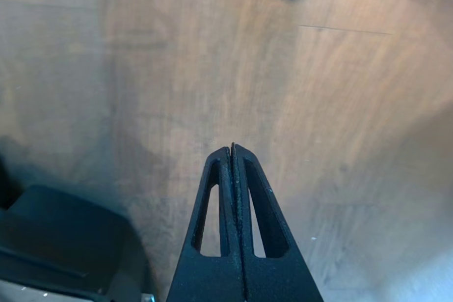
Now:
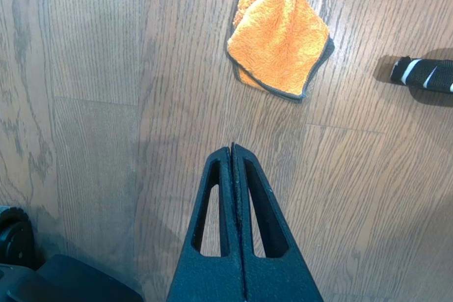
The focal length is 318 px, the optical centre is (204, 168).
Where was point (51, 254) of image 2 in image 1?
[27, 183]
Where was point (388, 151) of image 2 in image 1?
[391, 55]
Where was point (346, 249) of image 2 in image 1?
[334, 163]
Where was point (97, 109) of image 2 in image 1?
[47, 16]
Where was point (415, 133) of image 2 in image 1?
[424, 33]
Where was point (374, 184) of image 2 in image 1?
[371, 94]
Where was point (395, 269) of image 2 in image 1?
[381, 179]
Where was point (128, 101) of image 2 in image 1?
[84, 4]
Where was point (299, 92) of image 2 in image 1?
out of view
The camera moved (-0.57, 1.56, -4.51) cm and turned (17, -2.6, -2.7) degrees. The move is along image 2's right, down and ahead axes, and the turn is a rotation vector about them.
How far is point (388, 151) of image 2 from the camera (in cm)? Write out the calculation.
In image 1: (391, 55)
Lens distortion: small
Without the rotation = (391, 55) rotated by (-17, 2.6, 2.7) degrees = (403, 161)
Shift in x = 403 - 388 = 15 px
Pixels from centre = 403 - 204 = 199 px
Depth = (focal length * move right - pixels from centre * move ahead) / shift = (318 * (-0.57) - 199 * (-4.51)) / 15 = (-181.26 - (-897.49)) / 15 = 716.23 / 15 = 47.7 cm
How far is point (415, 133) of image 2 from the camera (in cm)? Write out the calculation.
In image 1: (424, 33)
Lens distortion: small
Without the rotation = (424, 33) rotated by (-17, 2.6, 2.7) degrees = (433, 142)
Shift in x = 433 - 415 = 18 px
Pixels from centre = 433 - 204 = 229 px
Depth = (focal length * move right - pixels from centre * move ahead) / shift = (318 * (-0.57) - 229 * (-4.51)) / 18 = (-181.26 - (-1032.79)) / 18 = 851.53 / 18 = 47.3 cm
